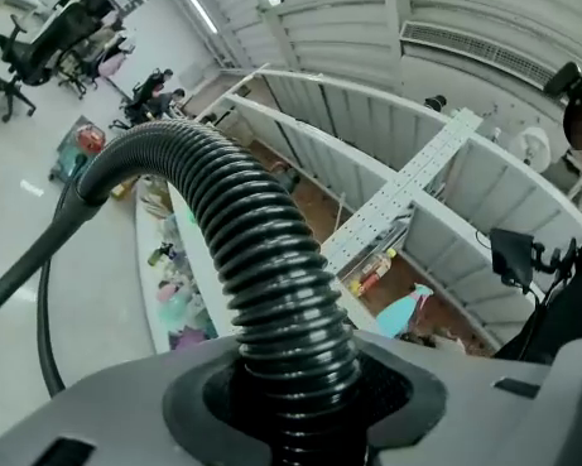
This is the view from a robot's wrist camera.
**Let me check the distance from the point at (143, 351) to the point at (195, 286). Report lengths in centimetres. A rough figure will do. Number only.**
48

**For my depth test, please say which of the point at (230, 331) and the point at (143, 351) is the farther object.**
point at (143, 351)

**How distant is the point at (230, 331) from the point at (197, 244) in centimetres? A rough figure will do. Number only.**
54

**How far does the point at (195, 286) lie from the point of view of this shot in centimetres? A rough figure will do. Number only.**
95

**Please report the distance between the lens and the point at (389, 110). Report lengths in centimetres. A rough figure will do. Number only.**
89

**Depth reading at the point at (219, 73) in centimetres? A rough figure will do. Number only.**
473

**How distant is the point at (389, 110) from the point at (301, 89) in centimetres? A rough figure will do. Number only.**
89

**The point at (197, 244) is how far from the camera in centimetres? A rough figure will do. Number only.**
101

